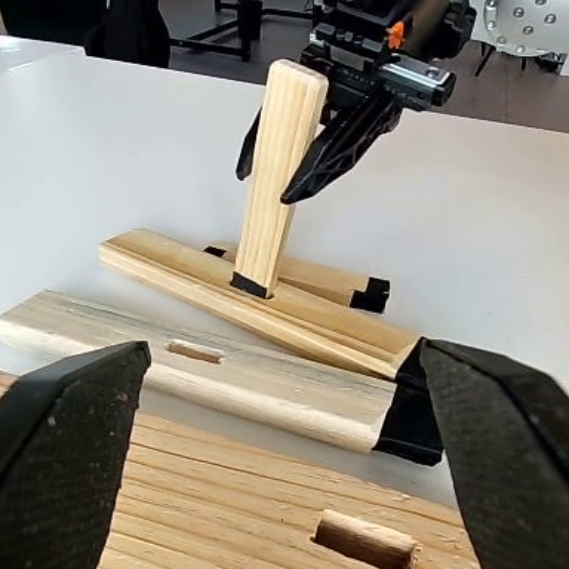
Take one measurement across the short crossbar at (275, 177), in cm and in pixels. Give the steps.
Physical size ≈ 11.3 cm
Edge pixels: (253, 282), (300, 66)
Size in the image = √((300 − 253)² + (282 − 66)²) = 221 px
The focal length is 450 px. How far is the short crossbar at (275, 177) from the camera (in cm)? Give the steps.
Depth = focal length × physical size ÷ size in the image = 450 × 11.3 ÷ 221 = 23.0 cm
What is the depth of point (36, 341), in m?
0.239
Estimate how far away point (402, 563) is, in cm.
16.5
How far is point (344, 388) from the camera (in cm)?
21.9
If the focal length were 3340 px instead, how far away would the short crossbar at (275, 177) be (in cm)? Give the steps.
Depth = focal length × physical size ÷ size in the image = 3340 × 11.3 ÷ 221 = 170.8 cm
